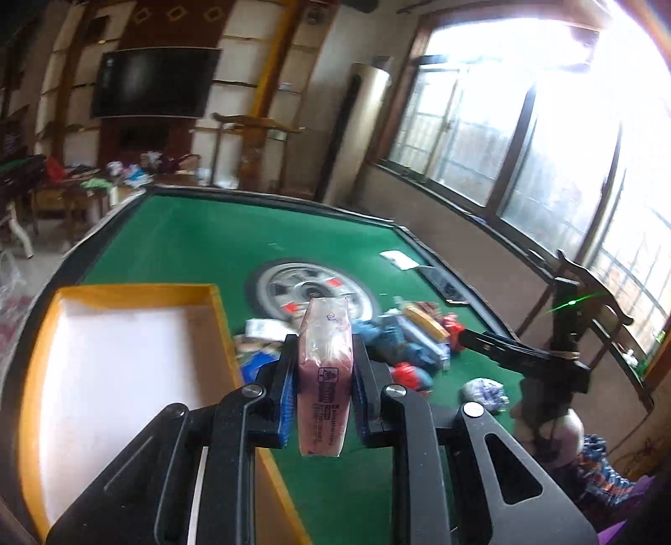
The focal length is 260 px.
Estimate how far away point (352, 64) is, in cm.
171.5
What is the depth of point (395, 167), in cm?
202.3
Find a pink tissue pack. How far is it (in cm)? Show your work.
Position in the image: (325, 337)
Endpoints: (298, 376), (351, 377)
Span in the image = sqrt((351 - 298)^2 + (377 - 376)^2) = 53 px
Real span: about 1.9 cm
Depth = focal length * real span / span in the image = 260 * 1.9 / 53 = 9.3 cm
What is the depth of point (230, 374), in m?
0.23
